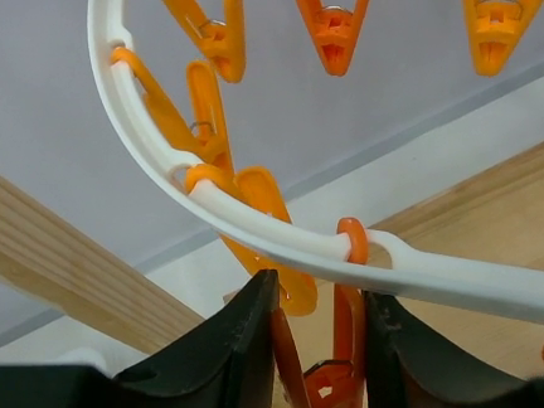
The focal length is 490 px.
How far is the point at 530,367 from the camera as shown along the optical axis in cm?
44.1

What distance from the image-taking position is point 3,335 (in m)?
0.76

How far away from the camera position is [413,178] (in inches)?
24.15

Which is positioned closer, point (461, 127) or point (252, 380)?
point (252, 380)

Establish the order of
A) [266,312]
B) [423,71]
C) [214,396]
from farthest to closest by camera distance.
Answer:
[423,71]
[266,312]
[214,396]

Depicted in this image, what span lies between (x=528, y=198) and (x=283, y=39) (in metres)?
0.32

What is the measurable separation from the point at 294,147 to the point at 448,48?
0.736 feet

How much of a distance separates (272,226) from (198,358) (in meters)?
0.05

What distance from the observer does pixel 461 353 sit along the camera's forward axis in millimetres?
82

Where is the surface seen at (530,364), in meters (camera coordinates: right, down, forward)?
(0.246, 0.153, 0.442)

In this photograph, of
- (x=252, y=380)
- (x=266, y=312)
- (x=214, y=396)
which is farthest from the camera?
(x=266, y=312)

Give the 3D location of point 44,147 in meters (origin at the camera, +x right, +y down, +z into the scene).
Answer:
(-0.241, -0.059, 0.545)

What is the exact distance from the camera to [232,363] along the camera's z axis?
0.08 m

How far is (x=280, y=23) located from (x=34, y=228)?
346 mm

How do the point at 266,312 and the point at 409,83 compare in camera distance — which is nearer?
the point at 266,312

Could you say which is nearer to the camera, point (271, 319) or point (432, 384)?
point (432, 384)

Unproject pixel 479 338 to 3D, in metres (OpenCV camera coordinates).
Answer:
(0.208, 0.135, 0.474)

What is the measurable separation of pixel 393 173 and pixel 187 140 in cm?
50.3

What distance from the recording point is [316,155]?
2.154 feet

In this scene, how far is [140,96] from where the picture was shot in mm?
158

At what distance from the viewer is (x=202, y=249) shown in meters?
0.69

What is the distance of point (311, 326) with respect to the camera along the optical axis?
0.55 meters

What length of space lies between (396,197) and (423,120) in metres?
0.12
